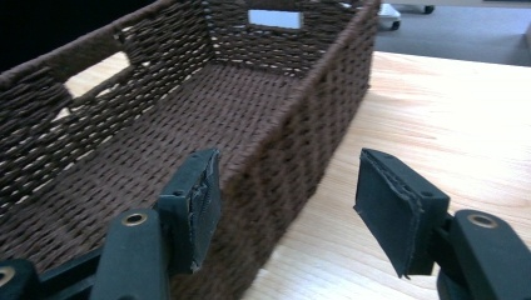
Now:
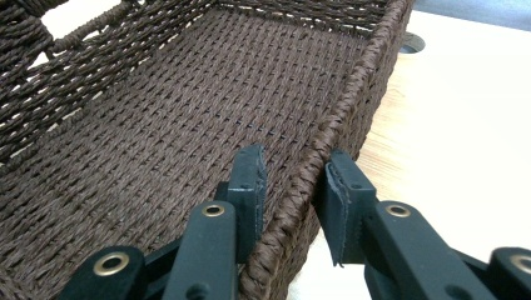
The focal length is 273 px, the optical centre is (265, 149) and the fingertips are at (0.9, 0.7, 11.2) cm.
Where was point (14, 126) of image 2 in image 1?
[38, 166]
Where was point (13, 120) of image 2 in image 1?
[37, 161]
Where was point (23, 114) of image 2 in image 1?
[46, 156]
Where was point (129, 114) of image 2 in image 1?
[130, 154]
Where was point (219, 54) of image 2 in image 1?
[210, 102]
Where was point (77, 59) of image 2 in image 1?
[91, 111]
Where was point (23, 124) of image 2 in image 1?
[45, 164]
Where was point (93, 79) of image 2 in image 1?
[104, 126]
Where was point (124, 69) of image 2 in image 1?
[130, 117]
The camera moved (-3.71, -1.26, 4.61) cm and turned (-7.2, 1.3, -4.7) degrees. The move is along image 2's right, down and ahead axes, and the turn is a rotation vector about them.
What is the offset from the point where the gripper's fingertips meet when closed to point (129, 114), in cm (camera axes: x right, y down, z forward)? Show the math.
Same point in image 1: (130, 154)
Lens distortion: small
Corrected for the turn = (130, 154) rotated by (7.2, -1.3, 4.7) degrees = (123, 108)
Disparity in x = 123 − 129 = -6 px, too small to triangulate
Estimated depth ≈ 25.4 cm
Right of the camera = (x − centre x) × depth / focal length = (129 − 265) × 25.4 / 273 = -12.7 cm
Down from the camera = (y − centre y) × depth / focal length = (114 − 149) × 25.4 / 273 = -3.3 cm
Offset = (right, down, depth) − fingertips = (-12.7, -3.3, 25.4) − (0.9, 0.7, 11.2) = (-13.6, -4.0, 14.2) cm
Between the fingers? no
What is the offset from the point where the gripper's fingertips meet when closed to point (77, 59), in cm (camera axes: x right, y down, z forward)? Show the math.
Same point in image 1: (91, 111)
Lens distortion: small
Corrected for the turn = (91, 111) rotated by (7.2, -1.3, 4.7) degrees = (82, 59)
Disparity in x = 82 − 77 = 5 px, too small to triangulate
Estimated depth ≈ 24.3 cm
Right of the camera ≈ -16.9 cm
Down from the camera ≈ -8.2 cm
Offset = (right, down, depth) − fingertips = (-16.9, -8.2, 24.3) − (0.9, 0.7, 11.2) = (-17.8, -8.9, 13.1) cm
Between the fingers? no
